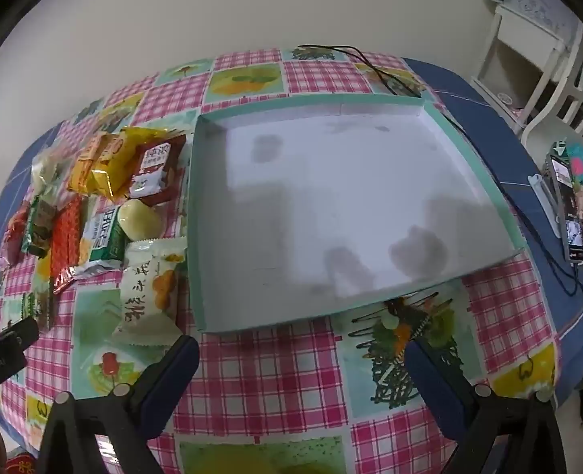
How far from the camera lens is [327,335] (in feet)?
0.526

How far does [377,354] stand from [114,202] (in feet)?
0.967

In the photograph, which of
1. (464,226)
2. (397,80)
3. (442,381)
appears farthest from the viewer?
(397,80)

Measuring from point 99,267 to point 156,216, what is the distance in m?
0.070

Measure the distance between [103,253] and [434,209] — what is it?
0.301 metres

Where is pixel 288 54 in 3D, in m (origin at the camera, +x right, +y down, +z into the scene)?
(-0.009, -0.344, 0.374)

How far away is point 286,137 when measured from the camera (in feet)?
0.833

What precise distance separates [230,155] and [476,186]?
27.2 cm

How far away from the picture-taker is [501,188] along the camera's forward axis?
23.1 centimetres

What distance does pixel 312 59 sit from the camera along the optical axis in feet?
1.186

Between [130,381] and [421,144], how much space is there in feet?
1.237

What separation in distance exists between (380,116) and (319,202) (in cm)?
16.8

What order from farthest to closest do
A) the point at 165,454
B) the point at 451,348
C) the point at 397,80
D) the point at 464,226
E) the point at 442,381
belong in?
the point at 397,80 > the point at 464,226 > the point at 451,348 > the point at 165,454 > the point at 442,381

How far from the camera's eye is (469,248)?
18.8 centimetres

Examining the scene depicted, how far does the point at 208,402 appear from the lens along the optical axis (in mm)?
134

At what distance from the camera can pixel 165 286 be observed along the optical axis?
16.1 centimetres

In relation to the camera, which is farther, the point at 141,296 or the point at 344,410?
the point at 141,296

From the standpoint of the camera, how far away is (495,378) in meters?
0.127

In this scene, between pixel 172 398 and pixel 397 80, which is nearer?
pixel 172 398

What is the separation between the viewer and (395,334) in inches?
6.22

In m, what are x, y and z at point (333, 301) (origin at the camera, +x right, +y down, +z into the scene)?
(0.030, 0.046, 0.171)

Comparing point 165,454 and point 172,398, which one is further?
point 165,454

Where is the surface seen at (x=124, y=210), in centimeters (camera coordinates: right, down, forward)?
(-14.3, -2.6, 17.7)
